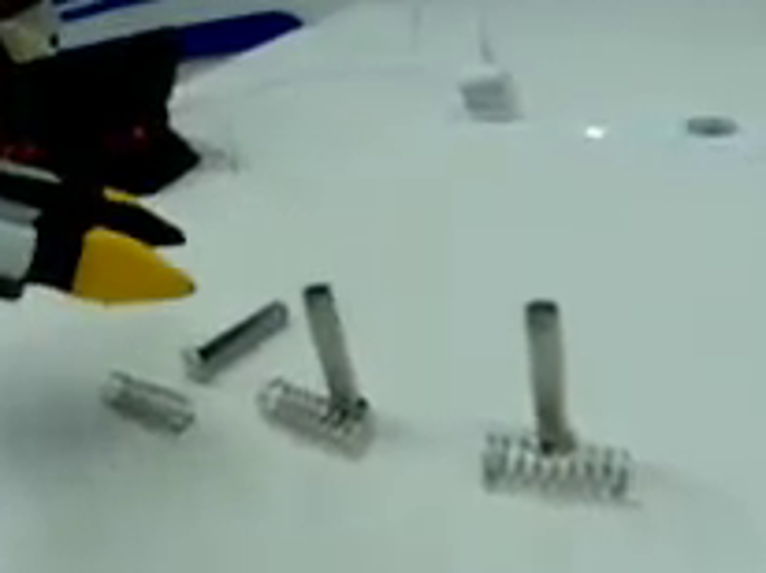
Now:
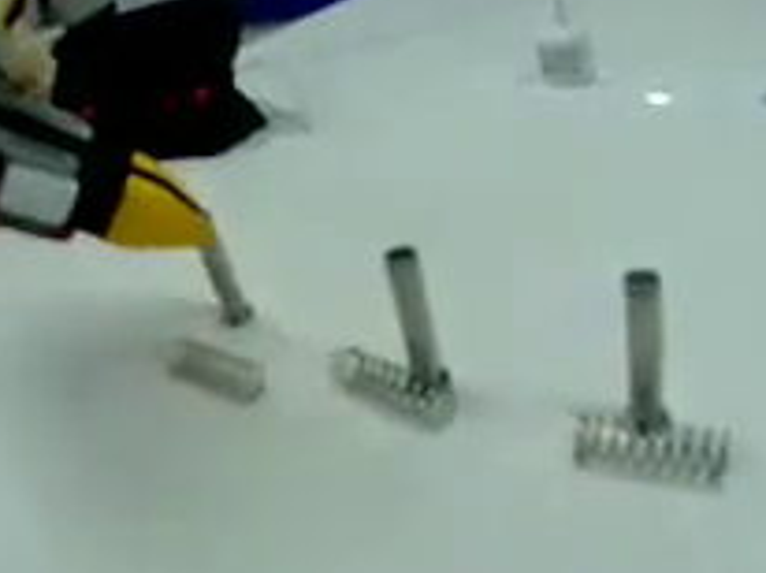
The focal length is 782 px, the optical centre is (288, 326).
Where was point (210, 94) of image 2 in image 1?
[146, 134]
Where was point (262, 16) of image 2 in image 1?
[197, 54]
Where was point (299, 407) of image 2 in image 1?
[226, 436]
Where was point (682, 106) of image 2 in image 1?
[606, 138]
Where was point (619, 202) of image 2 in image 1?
[542, 236]
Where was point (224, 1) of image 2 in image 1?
[161, 42]
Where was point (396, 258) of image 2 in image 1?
[313, 294]
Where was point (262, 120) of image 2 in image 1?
[195, 159]
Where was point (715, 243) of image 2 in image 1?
[637, 272]
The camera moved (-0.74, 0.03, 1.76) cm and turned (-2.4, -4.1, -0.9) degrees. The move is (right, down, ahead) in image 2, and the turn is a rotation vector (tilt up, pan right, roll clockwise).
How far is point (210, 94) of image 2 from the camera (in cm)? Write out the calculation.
Same point in image 1: (146, 134)
Lens distortion: small
Without the rotation = (146, 134) rotated by (2.4, 4.1, 0.9) degrees = (205, 99)
Disparity in x = 205 - 210 = -5 px, too small to triangulate
Depth by eye ≈ 60.7 cm
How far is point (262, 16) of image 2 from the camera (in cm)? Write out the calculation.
Same point in image 1: (197, 54)
Lens distortion: too large to triangulate
Depth by eye ≈ 322.7 cm
